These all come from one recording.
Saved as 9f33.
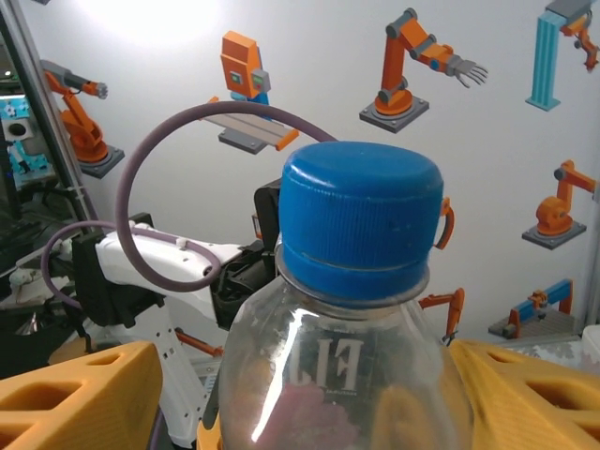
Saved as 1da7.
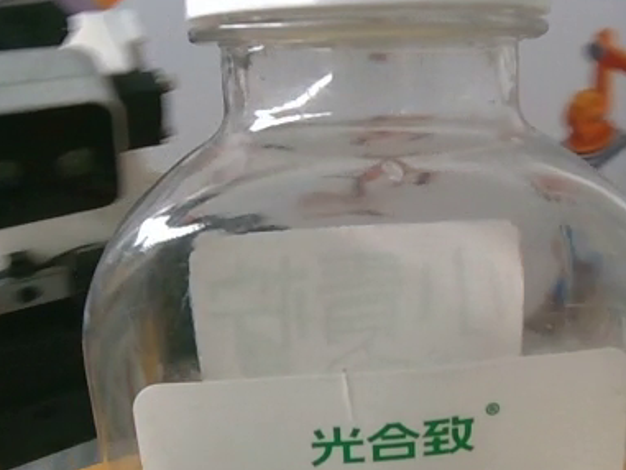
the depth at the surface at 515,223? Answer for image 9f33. 0.742 meters
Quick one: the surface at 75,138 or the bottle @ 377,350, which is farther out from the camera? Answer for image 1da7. the surface at 75,138
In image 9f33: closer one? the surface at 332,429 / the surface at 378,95 the surface at 332,429
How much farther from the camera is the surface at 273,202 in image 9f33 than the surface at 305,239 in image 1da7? 0.200 meters
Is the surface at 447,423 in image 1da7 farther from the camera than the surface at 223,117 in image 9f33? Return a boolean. false
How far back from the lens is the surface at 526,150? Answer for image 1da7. 0.074 meters
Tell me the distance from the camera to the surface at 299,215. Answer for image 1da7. 0.067 meters
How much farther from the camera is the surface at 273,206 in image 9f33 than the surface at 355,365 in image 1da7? 0.200 meters
